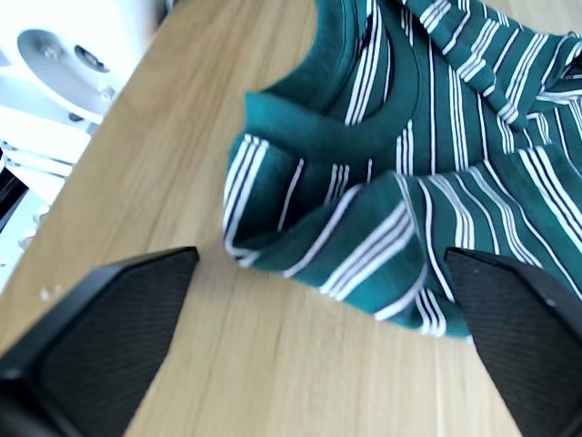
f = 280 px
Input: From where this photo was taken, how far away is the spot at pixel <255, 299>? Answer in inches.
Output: 4.0 in
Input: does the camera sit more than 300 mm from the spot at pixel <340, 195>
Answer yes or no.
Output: no
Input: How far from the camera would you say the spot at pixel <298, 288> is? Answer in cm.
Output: 10.4 cm
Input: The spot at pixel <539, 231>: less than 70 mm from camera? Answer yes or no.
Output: no
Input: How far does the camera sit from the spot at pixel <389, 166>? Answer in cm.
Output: 13.6 cm
